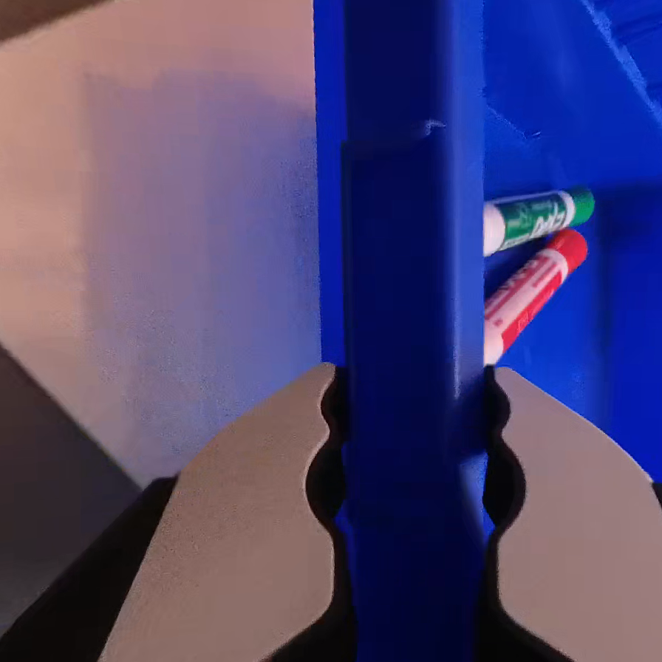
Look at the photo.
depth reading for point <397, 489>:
4.7 in
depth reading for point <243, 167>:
7.6 in
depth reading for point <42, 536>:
5.9 in
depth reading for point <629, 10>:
7.2 in
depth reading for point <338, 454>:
4.2 in
